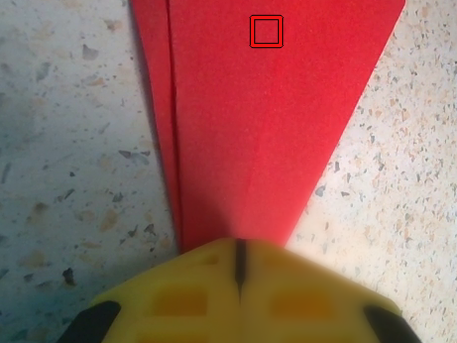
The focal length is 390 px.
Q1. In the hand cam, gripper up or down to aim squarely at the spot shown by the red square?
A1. up

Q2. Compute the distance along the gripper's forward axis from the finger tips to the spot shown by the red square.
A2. 2.8 cm

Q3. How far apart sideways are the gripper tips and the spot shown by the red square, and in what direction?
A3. right 0.6 cm

